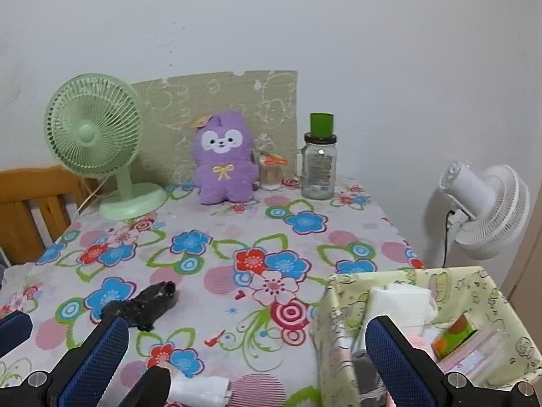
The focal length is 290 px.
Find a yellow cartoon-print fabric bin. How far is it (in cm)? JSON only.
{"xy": [459, 290], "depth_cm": 25.5}
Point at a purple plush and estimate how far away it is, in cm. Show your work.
Pixel: (226, 173)
Opposite edges: (195, 160), (250, 155)
Size in the image = √((250 − 195)² + (160 − 155)²) = 55 px
Physical size ≈ 12.5 cm
Depth = focal length × physical size ÷ size in the image = 290 × 12.5 ÷ 55 = 65.9 cm
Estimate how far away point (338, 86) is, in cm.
62.1
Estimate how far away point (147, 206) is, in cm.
62.4
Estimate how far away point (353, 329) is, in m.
0.28
